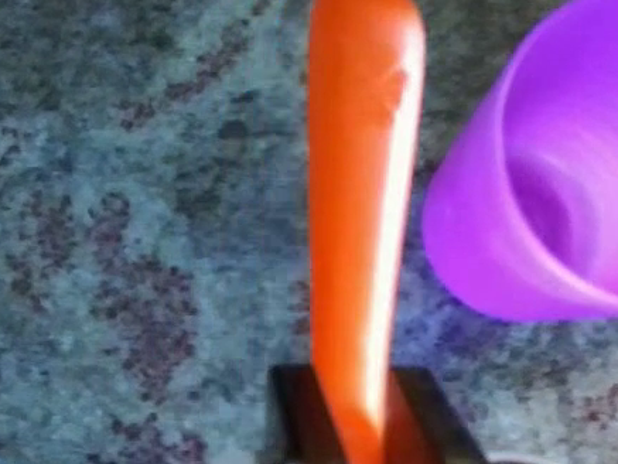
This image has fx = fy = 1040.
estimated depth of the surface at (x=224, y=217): 314 mm
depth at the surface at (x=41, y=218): 301 mm
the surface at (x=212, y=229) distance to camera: 312 mm
